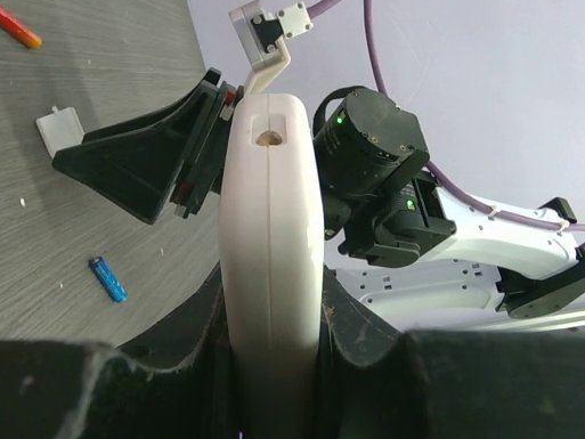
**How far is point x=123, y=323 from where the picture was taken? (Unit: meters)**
Around 0.369 meters.

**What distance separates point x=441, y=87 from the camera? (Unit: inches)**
It's about 29.6 inches away.

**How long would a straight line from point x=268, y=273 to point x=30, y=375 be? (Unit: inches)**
1.6 inches or so.

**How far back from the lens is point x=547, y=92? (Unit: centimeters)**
Close to 73.5 centimeters.

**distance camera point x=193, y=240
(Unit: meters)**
0.548 meters.

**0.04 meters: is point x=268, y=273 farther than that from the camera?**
yes

